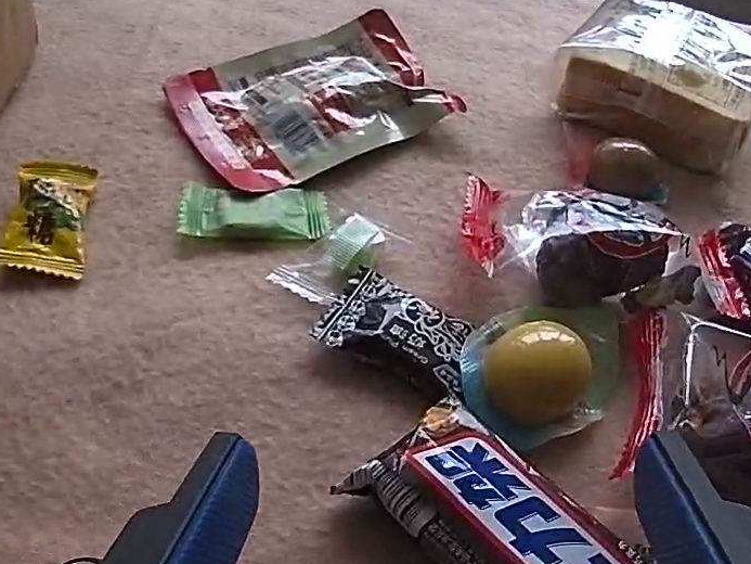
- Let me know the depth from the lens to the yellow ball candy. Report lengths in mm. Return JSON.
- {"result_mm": 160}
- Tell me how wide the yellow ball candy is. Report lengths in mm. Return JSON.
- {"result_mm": 28}
